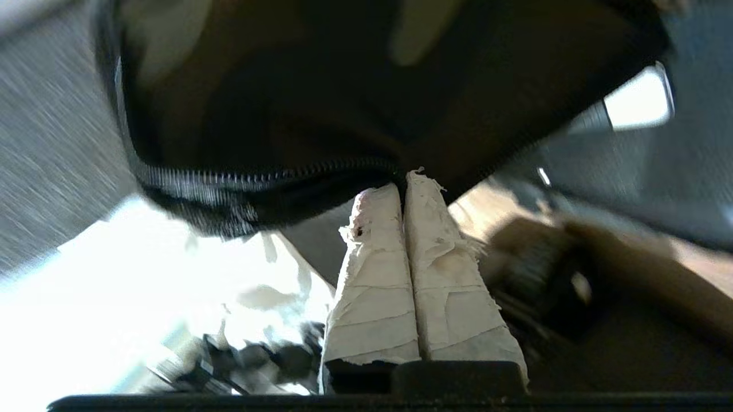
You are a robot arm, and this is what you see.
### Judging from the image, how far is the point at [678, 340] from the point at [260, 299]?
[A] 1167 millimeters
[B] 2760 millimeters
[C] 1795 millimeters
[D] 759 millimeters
[D]

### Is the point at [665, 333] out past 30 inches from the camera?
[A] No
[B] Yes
[A]

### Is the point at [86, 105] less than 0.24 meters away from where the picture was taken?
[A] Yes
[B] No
[B]

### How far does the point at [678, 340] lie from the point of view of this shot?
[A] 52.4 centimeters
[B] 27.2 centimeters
[A]

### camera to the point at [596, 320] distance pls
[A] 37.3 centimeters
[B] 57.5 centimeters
[B]

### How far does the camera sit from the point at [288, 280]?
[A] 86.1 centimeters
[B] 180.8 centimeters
[A]

